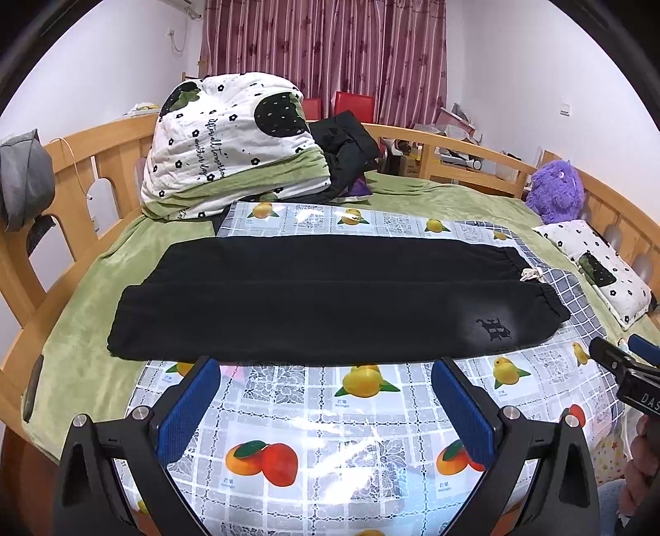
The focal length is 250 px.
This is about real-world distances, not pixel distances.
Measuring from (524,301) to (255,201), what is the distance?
743 mm

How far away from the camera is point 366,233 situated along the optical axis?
0.654m

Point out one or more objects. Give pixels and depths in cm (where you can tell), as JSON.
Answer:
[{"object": "fruit-print cloth", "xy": [330, 417], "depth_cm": 28.2}, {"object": "bed", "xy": [95, 285]}, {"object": "folded quilt", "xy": [231, 140], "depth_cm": 61.1}, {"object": "dark garment", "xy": [347, 153], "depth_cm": 77.4}, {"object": "pants", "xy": [330, 297], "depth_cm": 41.8}]

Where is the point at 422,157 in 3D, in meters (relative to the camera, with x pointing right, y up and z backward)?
(0.461, 0.619, -1.042)

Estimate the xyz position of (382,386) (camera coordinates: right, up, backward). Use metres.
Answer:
(0.077, -0.135, -0.319)

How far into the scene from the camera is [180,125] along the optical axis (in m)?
0.595

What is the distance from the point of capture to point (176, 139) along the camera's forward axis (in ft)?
1.973

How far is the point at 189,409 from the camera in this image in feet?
0.253

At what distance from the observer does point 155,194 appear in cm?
67.1

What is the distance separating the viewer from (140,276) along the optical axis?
0.484 m

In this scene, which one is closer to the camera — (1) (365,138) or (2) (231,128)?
(2) (231,128)

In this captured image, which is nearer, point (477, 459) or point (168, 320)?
point (477, 459)

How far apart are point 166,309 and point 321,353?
279 millimetres

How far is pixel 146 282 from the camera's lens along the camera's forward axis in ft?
1.496

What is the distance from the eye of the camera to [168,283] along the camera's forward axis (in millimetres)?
421

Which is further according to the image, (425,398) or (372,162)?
(372,162)

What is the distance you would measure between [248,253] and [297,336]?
9.89 inches

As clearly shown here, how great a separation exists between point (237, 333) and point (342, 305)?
0.173 m
